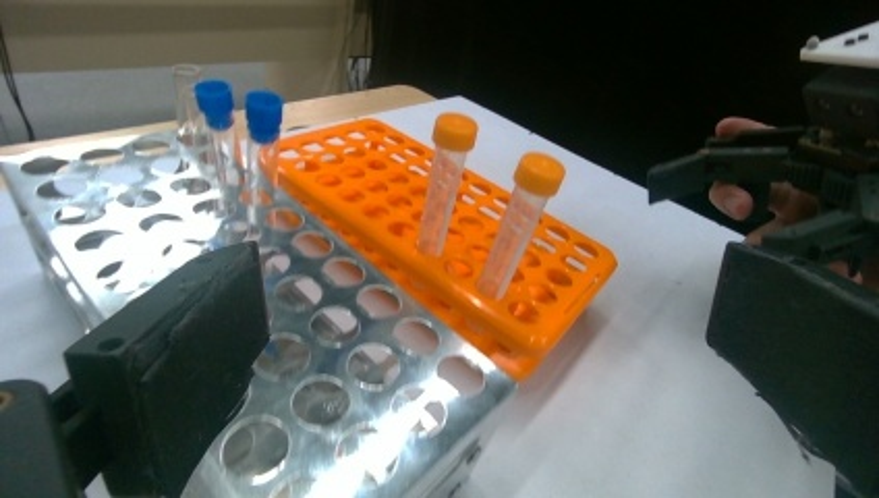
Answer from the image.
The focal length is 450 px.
the orange cap @ (457, 129) measured width (cm) = 2
the blue cap @ (264, 106) span (cm) = 2
Euclidean the blue cap @ (264, 106)–the orange-capped tube @ (537, 177) (cm) = 12
depth at the blue cap @ (264, 106) (cm) = 19
